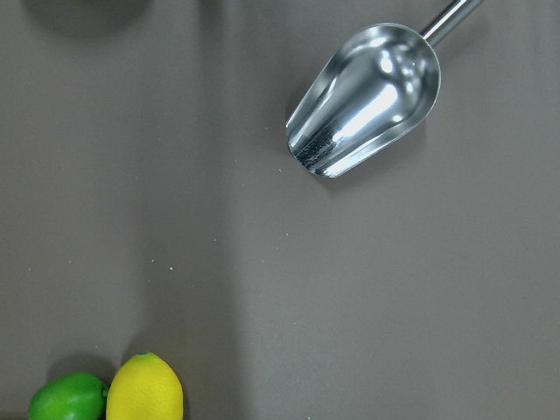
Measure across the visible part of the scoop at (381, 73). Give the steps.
Actual size ≈ 9.4 cm
Edges: (346, 42), (427, 114)
Apparent size = √((427 − 346)² + (114 − 42)²) = 108 px
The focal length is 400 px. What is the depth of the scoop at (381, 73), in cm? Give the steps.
Depth = focal length × actual size / apparent size = 400 × 9.4 / 108 = 34.8 cm
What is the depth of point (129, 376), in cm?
35.1
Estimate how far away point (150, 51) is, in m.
0.393
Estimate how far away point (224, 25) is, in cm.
39.1
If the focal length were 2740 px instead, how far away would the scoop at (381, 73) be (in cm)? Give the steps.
Depth = focal length × actual size / apparent size = 2740 × 9.4 / 108 = 238.5 cm
